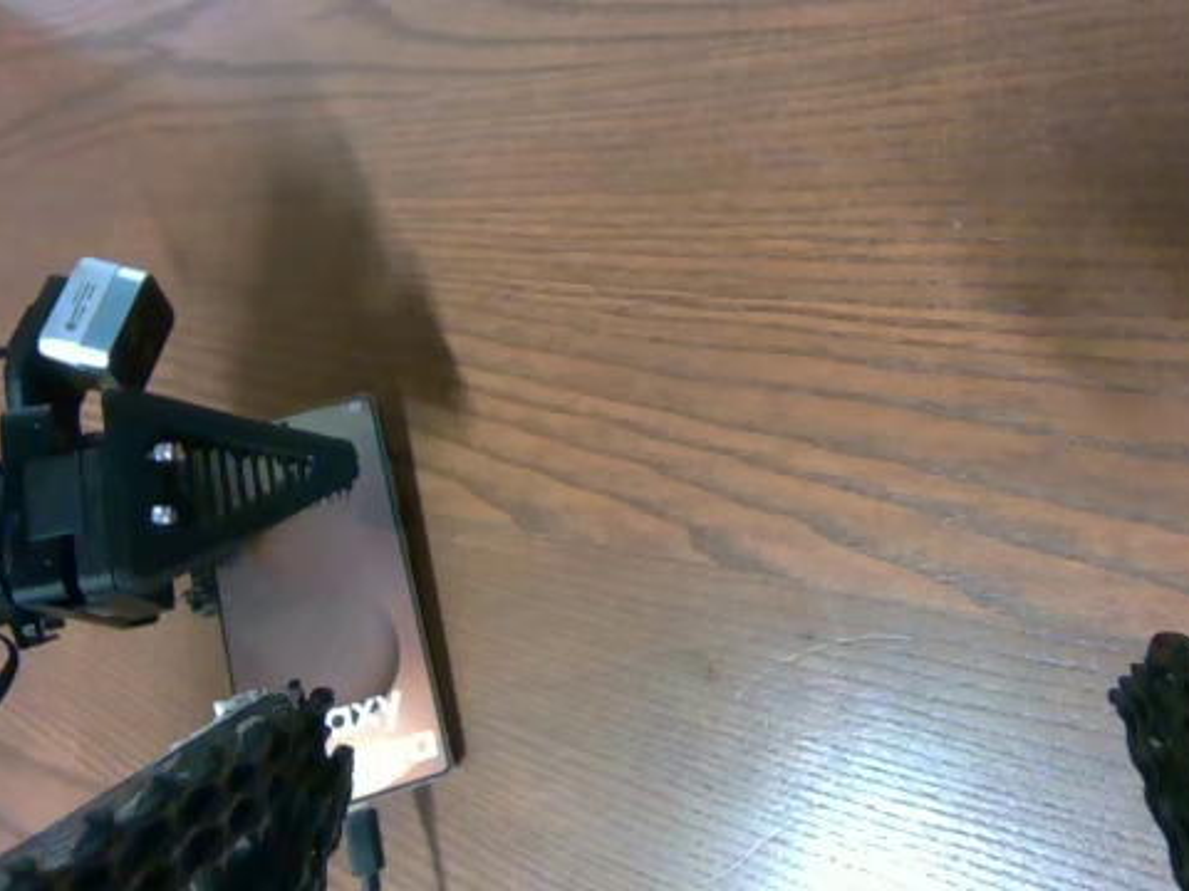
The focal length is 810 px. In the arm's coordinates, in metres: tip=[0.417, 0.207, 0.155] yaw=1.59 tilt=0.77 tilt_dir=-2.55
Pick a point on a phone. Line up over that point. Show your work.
Phone: pixel (320, 610)
Going straight down, the gripper lands at: (959, 657)
Gap right in the picture ≈ -0.250 m
Gap up in the picture ≈ 0.011 m
Picture right, in the arm's axes = (cos(yaw), sin(yaw)) = (cos(1.59), sin(1.59)) = (-0.019, 1.000)
Picture up, in the arm's axes = (-sin(yaw), cos(yaw)) = (-1.000, -0.019)
Move = gap right × picture right + gap up × picture up = -0.250 × (-0.019, 1.000) + 0.011 × (-1.000, -0.019) = (-0.006, -0.250) m
Target = tip + move = (0.417, 0.207) + (-0.006, -0.250) = (0.411, -0.043) m
Distance to move = √((-0.006)² + (-0.250)²) = 0.250 m
Already lined up (within 0.02 m)? 0.250 ≥ 0.02, so no
